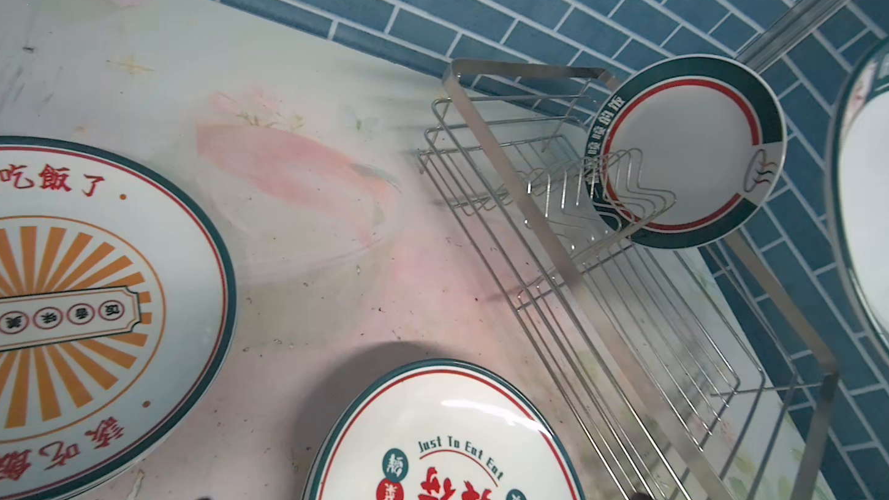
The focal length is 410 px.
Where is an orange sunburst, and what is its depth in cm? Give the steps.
Position in the image: (18, 306)
Opposite edges: (7, 218), (16, 430)
Size in the image = sqrt((16 - 7)^2 + (430 - 218)^2) = 212 px
True size ≈ 10.5 cm
Distance from the camera = focal length * true size / size in the image = 410 * 10.5 / 212 = 20.3 cm
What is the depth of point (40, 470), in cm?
17.6
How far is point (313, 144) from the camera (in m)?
0.39
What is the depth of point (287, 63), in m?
0.42
